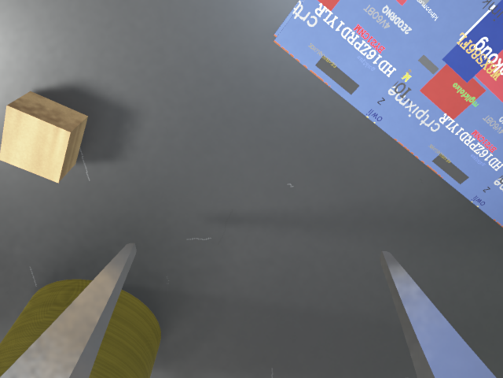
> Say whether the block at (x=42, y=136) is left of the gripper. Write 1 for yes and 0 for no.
1
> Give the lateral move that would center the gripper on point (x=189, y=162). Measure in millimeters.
Probably 30 mm left.
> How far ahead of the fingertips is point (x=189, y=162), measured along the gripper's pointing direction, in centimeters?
Roughly 2.1 cm ahead of the tips.
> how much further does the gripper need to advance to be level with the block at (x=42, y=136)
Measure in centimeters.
Still 0.6 cm.
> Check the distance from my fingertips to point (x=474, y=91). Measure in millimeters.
Around 101 mm, I'd say.
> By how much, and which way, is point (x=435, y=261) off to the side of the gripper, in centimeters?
Close to 8.7 cm right.
